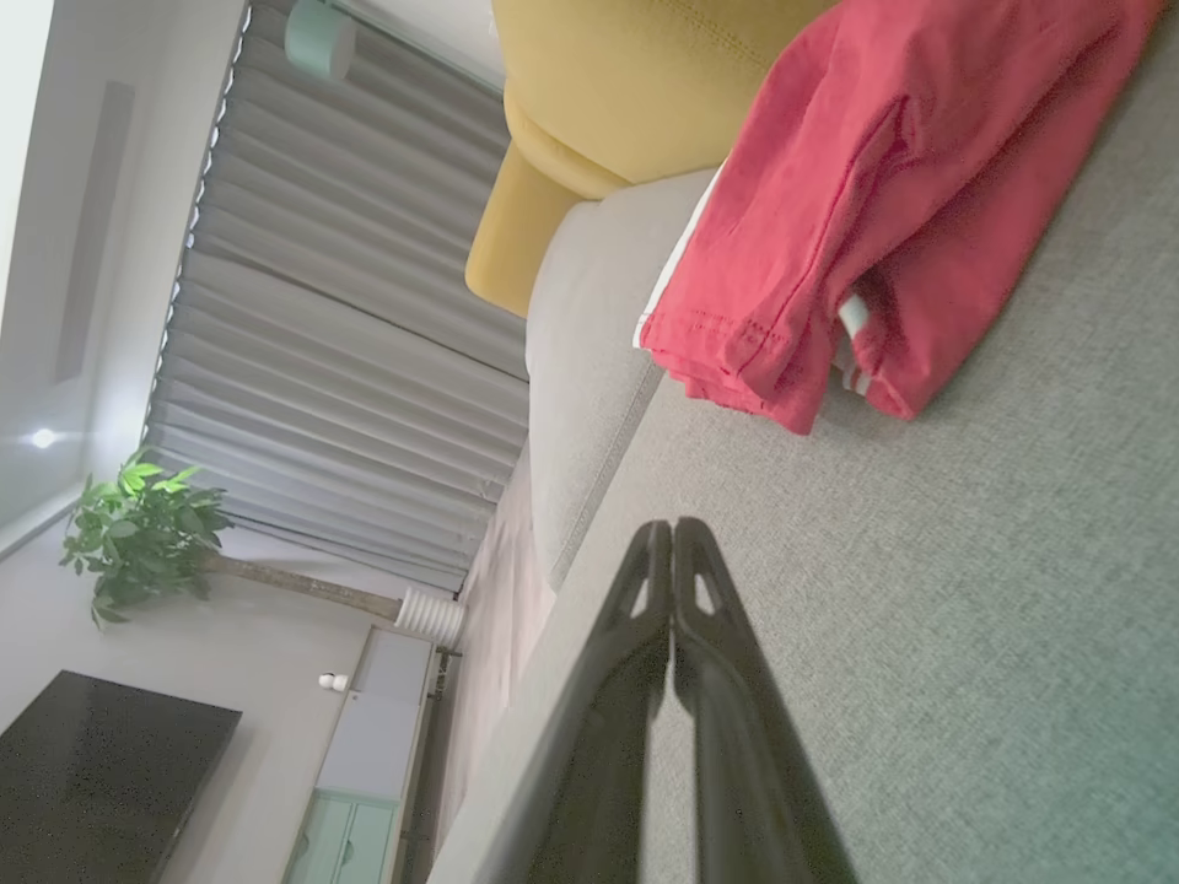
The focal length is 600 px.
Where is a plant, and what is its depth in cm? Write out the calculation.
Location: (138, 528)
Opposite edges: (116, 621), (167, 471)
Span in pixels = sqrt((167 - 116)^2 + (621 - 471)^2) = 158 px
Real span ≈ 79.8 cm
Distance = focal length * real span / span in pixels = 600 * 79.8 / 158 = 303.0 cm
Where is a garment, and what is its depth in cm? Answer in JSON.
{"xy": [876, 195], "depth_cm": 17.3}
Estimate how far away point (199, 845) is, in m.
2.203
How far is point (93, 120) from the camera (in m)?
2.442
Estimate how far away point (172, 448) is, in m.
3.579
